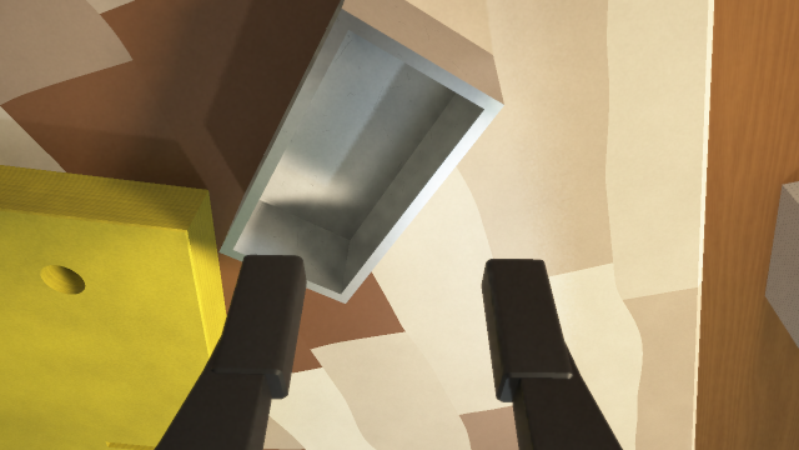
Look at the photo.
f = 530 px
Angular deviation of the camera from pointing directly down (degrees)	41
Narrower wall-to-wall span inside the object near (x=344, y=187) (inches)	1.3
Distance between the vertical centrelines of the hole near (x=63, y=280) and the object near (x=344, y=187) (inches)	3.9
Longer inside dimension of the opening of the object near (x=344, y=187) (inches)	2.7
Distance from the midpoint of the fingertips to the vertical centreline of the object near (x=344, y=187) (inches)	0.6
